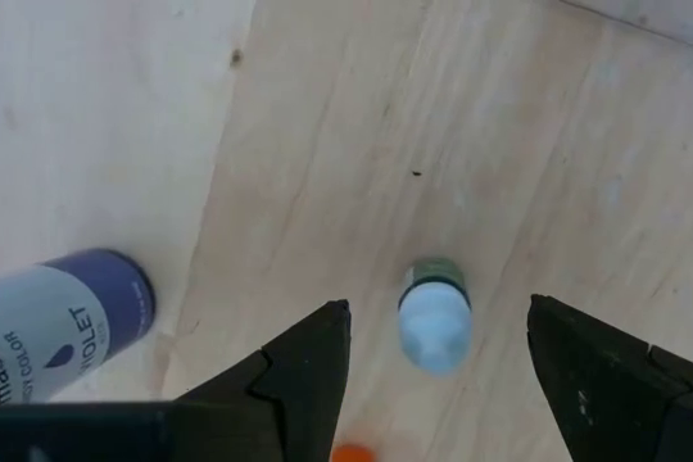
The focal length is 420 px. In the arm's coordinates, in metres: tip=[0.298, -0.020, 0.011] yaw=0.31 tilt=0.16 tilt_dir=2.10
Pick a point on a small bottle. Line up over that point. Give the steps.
Small bottle: at (434, 315)
Going straight down, the gripper lands at: (435, 307)
Gap right in the image ≈ -0.001 m
Gap up in the image ≈ 0.004 m
Image right, in the arm's axes = (cos(yaw), sin(yaw)) = (cos(0.31), sin(0.31)) = (0.952, 0.305)
Image up, in the arm's axes = (-sin(yaw), cos(yaw)) = (-0.305, 0.952)
Move = gap right * image right + gap up * image up = -0.001 * (0.952, 0.305) + 0.004 * (-0.305, 0.952) = (-0.002, 0.004) m
Goal = tip + move = (0.298, -0.020) + (-0.002, 0.004) = (0.296, -0.016) m
Length of the move = sqrt((-0.002)^2 + 0.004^2) = 0.004 m
Lined up before moving (within 0.02 m)? 0.004 < 0.02, so yes
